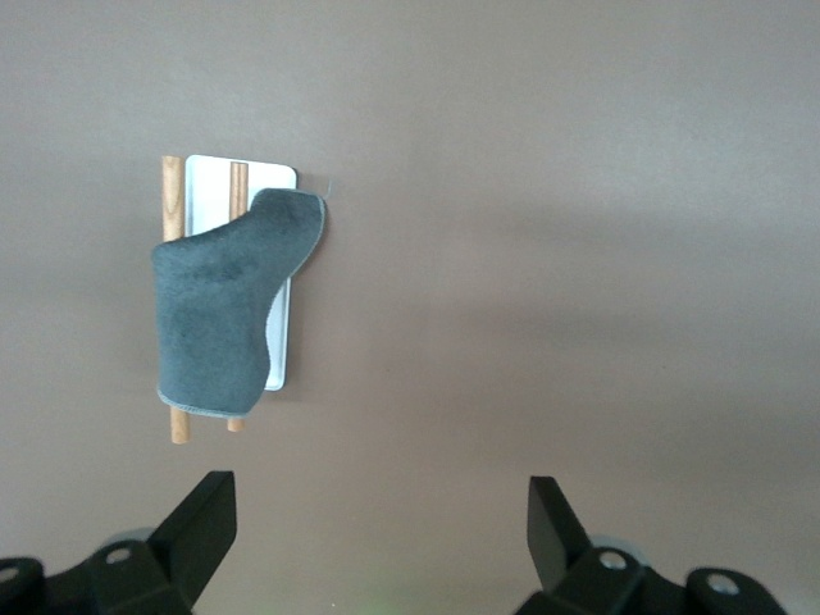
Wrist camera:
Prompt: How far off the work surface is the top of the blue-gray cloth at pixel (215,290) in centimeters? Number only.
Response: 13.3

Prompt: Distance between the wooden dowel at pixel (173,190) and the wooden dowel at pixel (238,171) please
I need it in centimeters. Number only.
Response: 5.1

